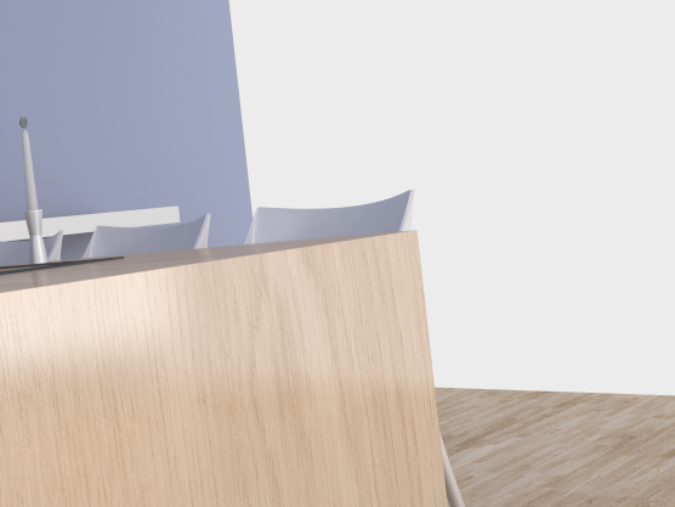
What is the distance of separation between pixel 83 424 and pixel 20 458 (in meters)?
0.10

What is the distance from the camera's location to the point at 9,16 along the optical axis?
3.99 m

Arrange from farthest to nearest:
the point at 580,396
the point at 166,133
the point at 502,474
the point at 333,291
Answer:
1. the point at 166,133
2. the point at 580,396
3. the point at 502,474
4. the point at 333,291

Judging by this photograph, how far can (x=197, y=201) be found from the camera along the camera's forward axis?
4708 millimetres

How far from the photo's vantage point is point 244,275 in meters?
1.56

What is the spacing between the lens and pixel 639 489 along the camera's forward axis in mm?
2741

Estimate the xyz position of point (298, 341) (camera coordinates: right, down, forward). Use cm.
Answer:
(-6, 13, 165)

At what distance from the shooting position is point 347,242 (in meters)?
1.76

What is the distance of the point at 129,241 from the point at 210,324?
136 centimetres

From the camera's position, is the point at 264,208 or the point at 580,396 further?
the point at 580,396

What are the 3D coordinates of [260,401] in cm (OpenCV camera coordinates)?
(-11, 22, 158)

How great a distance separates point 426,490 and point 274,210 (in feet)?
2.67

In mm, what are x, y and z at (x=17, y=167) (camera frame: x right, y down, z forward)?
(-1209, -325, 3992)

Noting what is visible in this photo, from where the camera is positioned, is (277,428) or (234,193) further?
(234,193)

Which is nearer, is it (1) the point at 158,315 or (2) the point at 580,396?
(1) the point at 158,315

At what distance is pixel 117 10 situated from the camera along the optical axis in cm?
441

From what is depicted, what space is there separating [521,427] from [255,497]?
2.13 meters

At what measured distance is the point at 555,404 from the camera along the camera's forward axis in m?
3.87

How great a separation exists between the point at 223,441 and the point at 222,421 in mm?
29

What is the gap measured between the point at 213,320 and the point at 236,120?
350cm

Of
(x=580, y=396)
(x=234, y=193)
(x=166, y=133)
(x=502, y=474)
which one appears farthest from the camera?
(x=234, y=193)

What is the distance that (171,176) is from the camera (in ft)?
15.1

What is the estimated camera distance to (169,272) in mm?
1451
